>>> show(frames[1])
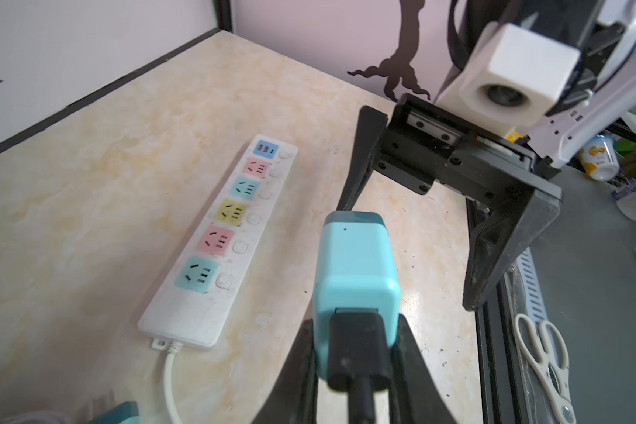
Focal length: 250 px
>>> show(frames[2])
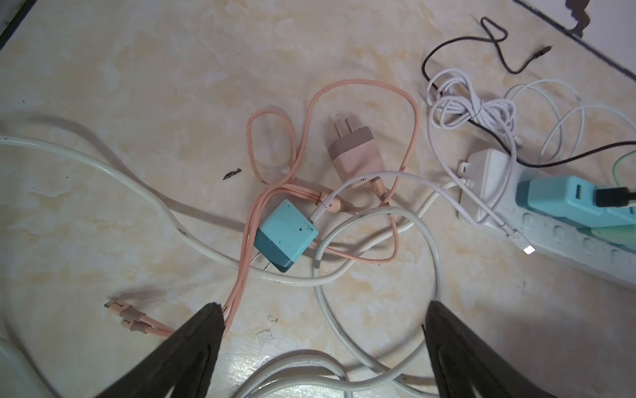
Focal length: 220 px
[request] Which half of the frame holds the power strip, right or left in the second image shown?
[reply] Right
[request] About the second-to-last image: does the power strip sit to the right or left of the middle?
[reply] Left
